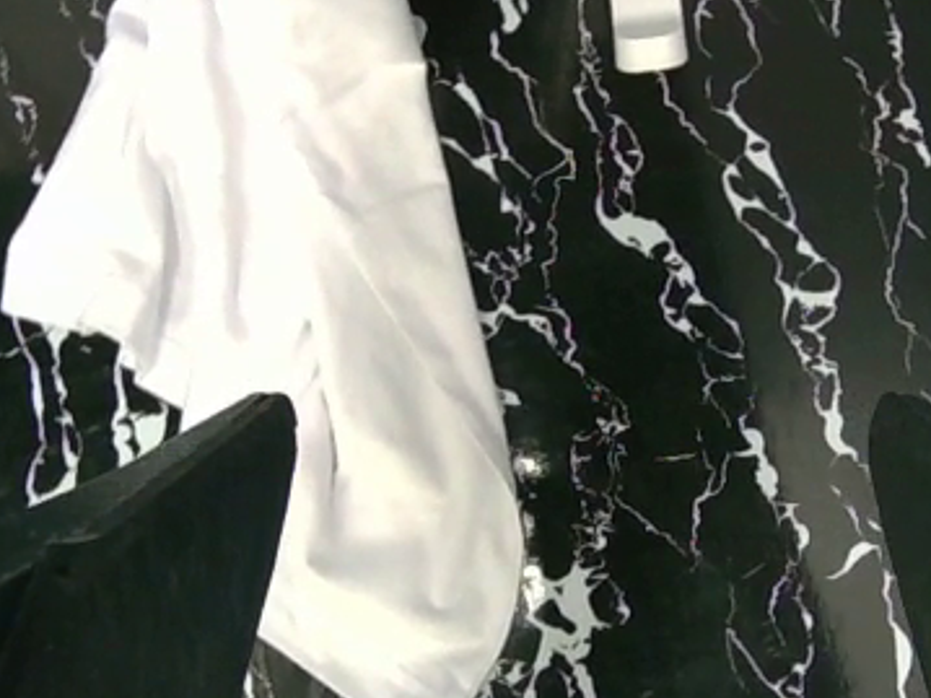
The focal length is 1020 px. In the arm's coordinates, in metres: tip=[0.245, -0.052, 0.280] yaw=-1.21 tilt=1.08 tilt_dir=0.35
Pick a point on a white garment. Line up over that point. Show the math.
White garment: pixel (245, 211)
Going straight down, the gripper lands at: (582, 471)
Offset right in the picture ≈ -0.134 m
Offset up in the picture ≈ 0.103 m
Picture right, in the arm's axes = (cos(yaw), sin(yaw)) = (cos(-1.21), sin(-1.21)) = (0.353, -0.936)
Picture up, in the arm's axes = (-sin(yaw), cos(yaw)) = (0.936, 0.353)
Move = offset right * picture right + offset up * picture up = -0.134 * (0.353, -0.936) + 0.103 * (0.936, 0.353) = (0.049, 0.162) m
Target = tip + move = (0.245, -0.052) + (0.049, 0.162) = (0.294, 0.110) m
Distance to move = sqrt(0.049^2 + 0.162^2) = 0.169 m
Lined up before moving (within 0.02 m)? 0.169 >= 0.02, so no
